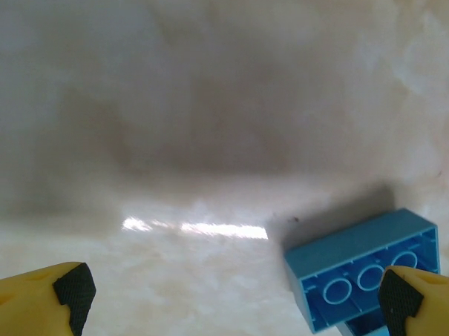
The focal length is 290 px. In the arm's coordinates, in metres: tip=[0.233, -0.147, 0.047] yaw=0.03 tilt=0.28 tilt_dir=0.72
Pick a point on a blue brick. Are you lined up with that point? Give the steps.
Blue brick: at (335, 271)
Where the gripper would land: (216, 227)
Error right in the picture ≈ 0.049 m
Error up in the picture ≈ -0.016 m
Picture right, in the arm's axes = (cos(yaw), sin(yaw)) = (cos(0.03), sin(0.03)) = (1.000, 0.030)
Picture up, in the arm's axes = (-sin(yaw), cos(yaw)) = (-0.030, 1.000)
Move = error right · picture right + error up · picture up = 0.049 · (1.000, 0.030) + (-0.016) · (-0.030, 1.000) = (0.049, -0.015) m
Target = tip + move = (0.233, -0.147) + (0.049, -0.015) = (0.282, -0.162) m
Length of the move = √(0.049² + (-0.015)²) = 0.051 m
Lined up (within 0.02 m)? 0.051 ≥ 0.02, so no
